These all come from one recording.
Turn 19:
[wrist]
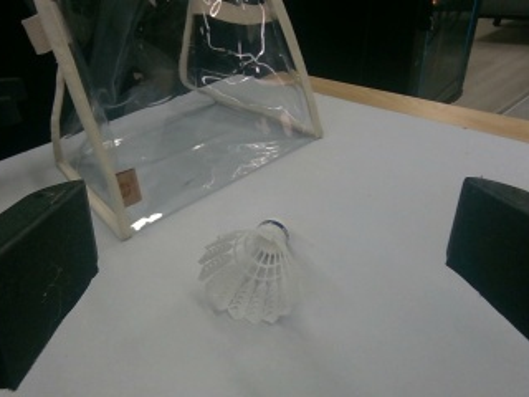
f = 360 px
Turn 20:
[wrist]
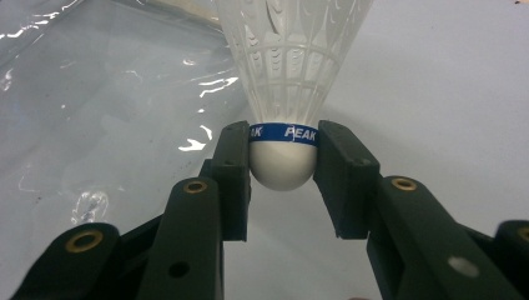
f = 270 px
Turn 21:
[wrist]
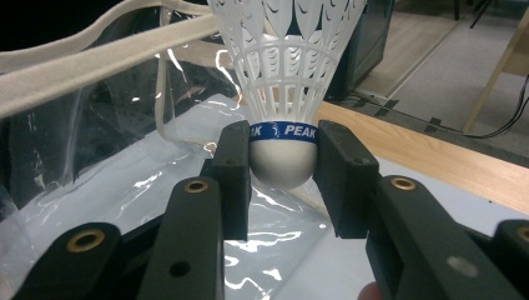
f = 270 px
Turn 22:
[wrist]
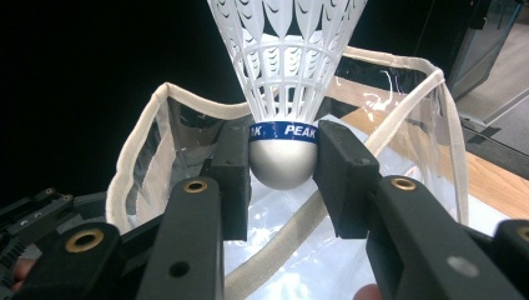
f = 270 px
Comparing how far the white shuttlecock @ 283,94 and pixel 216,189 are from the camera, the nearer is pixel 216,189.
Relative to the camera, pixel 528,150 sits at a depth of 131.1 centimeters.
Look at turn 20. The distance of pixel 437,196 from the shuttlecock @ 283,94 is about 10.1 centimeters.
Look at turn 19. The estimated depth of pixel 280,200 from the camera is 33.2 centimeters.
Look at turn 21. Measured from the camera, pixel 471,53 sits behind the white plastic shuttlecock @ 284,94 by 193.1 centimeters.
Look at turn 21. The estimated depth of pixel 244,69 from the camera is 10.2 centimeters.
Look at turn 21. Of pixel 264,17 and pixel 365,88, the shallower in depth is pixel 264,17.
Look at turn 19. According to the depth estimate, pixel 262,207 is 32.7 centimeters from the camera.
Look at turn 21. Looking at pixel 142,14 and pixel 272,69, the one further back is pixel 142,14.
